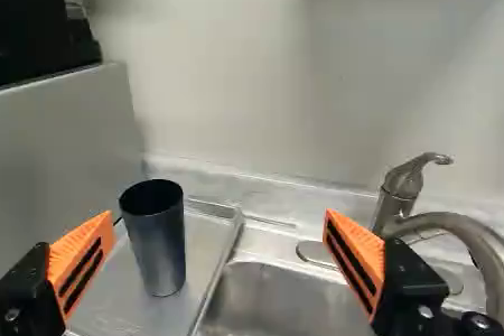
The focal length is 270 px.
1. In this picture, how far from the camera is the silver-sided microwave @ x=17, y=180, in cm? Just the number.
31.4
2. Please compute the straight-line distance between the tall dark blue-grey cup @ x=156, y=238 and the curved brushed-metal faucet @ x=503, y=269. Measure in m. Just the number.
0.354
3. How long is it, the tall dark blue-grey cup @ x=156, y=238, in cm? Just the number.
17.9
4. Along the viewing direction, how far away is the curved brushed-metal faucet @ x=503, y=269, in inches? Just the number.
8.8
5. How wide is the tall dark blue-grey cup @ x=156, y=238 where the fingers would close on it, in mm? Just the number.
74
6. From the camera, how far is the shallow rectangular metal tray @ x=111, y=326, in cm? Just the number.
37.0
